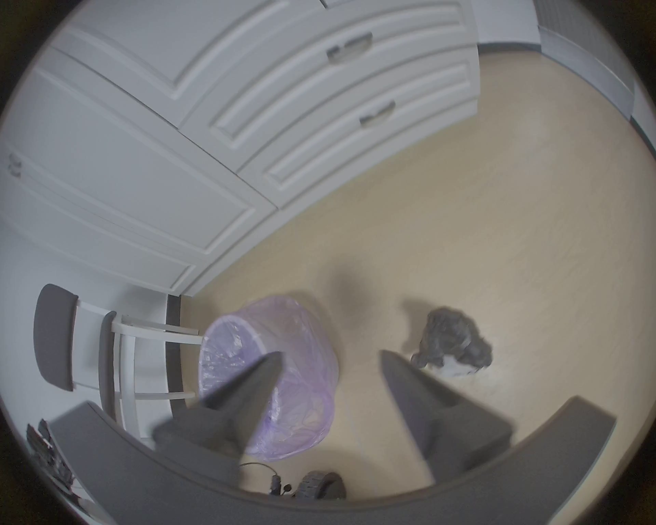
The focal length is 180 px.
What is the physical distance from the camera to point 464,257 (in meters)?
0.33

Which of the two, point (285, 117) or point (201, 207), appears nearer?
point (285, 117)

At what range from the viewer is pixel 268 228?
640 millimetres

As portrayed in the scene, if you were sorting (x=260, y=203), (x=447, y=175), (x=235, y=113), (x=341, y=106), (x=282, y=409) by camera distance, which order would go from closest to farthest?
(x=282, y=409)
(x=235, y=113)
(x=341, y=106)
(x=447, y=175)
(x=260, y=203)

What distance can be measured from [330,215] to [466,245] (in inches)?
15.43

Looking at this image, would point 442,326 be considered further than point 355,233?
No

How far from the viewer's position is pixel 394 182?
476mm

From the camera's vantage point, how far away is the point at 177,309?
914 mm

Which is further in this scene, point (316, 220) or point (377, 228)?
point (316, 220)

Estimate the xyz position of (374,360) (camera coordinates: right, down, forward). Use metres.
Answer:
(0.104, 0.215, 0.357)

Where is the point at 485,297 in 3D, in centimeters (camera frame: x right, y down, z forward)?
(32.3, 7.0, 28.6)

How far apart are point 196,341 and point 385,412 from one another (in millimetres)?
560

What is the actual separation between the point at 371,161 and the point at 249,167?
1.225 feet

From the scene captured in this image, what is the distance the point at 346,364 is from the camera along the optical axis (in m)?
0.38

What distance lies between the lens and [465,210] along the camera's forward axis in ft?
1.16

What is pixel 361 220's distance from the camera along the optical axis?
49.1 centimetres

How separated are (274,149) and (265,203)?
0.18 m

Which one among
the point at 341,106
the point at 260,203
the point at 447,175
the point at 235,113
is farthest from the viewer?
the point at 260,203

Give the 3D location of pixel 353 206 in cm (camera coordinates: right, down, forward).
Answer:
(7.7, -17.2, 52.2)

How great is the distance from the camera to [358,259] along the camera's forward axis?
45.7 cm

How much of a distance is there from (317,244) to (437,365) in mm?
434

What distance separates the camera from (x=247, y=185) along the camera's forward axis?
0.46m

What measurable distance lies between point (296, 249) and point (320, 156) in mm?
297
